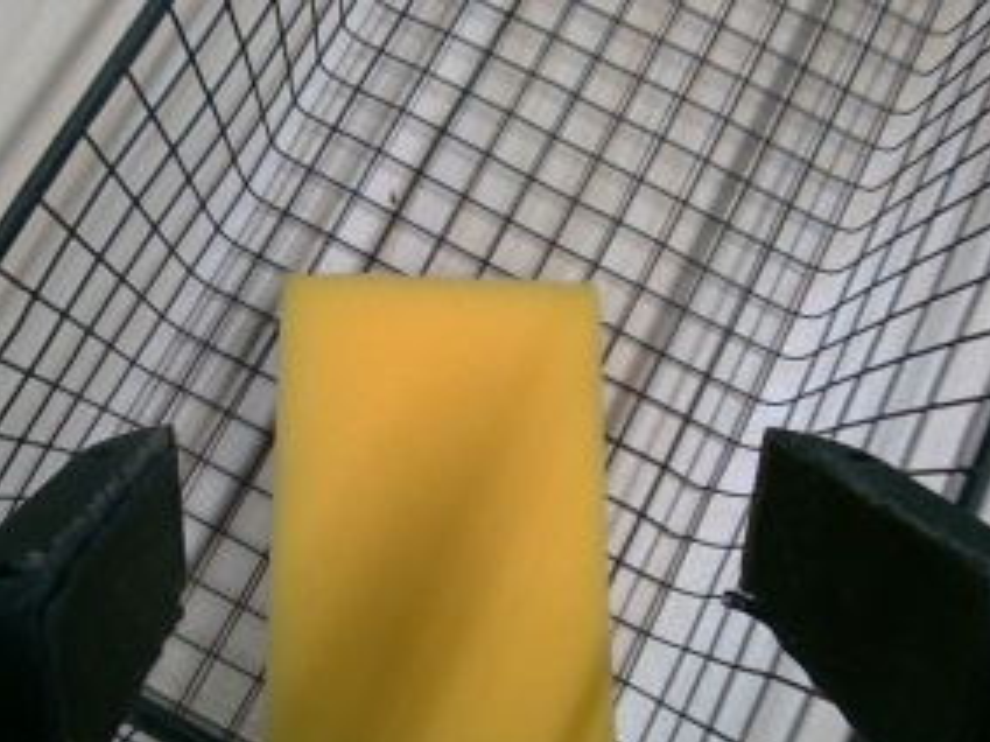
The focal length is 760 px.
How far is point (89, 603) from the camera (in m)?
0.071
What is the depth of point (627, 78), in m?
0.205
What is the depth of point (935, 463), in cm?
19.3
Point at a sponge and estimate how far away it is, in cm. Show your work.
Location: (442, 533)
Edge pixels: (274, 542), (603, 542)
Size in pixels = 603 - 274 = 329 px
Real size ≈ 6.5 cm
Depth = focal length * real size / size in pixels = 760 * 6.5 / 329 = 15.0 cm
